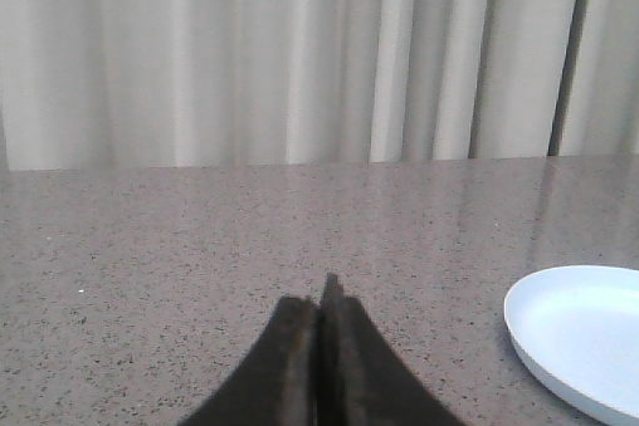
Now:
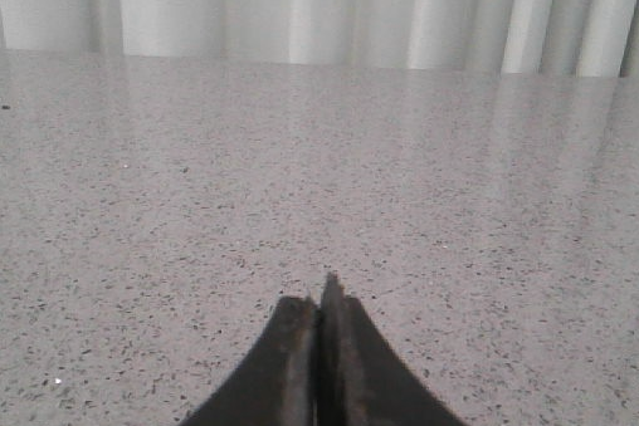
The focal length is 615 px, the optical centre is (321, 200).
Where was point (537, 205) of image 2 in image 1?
[398, 323]
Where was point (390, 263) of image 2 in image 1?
hidden
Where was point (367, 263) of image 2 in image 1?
hidden
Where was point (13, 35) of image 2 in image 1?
out of view
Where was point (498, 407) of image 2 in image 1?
out of view
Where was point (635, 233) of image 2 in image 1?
[474, 343]
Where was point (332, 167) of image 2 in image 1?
[223, 302]
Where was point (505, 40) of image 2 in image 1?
[369, 134]
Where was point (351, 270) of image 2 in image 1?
hidden
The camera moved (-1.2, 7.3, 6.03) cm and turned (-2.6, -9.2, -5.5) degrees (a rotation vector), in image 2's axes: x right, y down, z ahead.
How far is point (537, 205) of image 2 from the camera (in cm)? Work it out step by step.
In image 1: (398, 323)
Lens distortion: small
Corrected for the turn = (398, 323) rotated by (2.6, 9.2, 5.5) degrees = (489, 309)
Shift in y = 309 − 205 = 104 px
Pixels from centre = 309 − 200 = 109 px
Depth = (focal length × move down − pixels from centre × move ahead) ÷ shift = (615 × 7.3 − 109 × 6.03) ÷ 104 = (4489.5 − 657.27) ÷ 104 = 3832.23 ÷ 104 = 36.8 cm
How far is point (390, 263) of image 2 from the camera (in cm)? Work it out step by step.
In image 1: hidden, so can't triangulate
Estimated depth ≈ 30.1 cm
